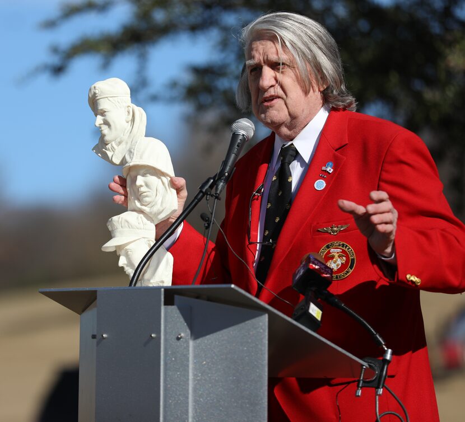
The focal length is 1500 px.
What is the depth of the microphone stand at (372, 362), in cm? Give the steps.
Edge pixels: (321, 291), (360, 394)
Real span ≈ 28.5 cm
Apparent span = √((360 - 321)² + (394 - 291)²) = 110 px
Distance = focal length × real span / apparent span = 1500 × 28.5 / 110 = 388.6 cm
